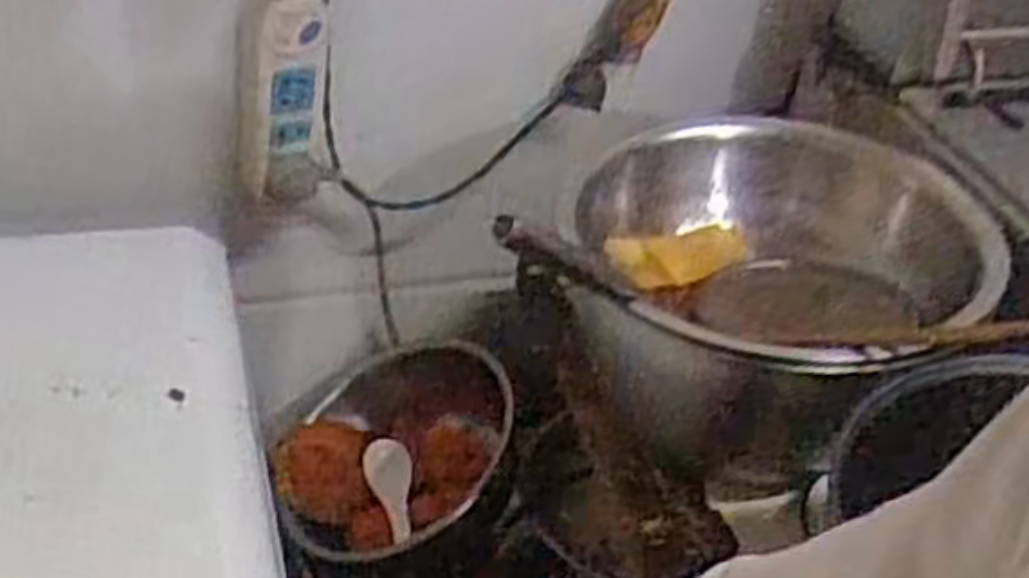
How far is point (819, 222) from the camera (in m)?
0.742
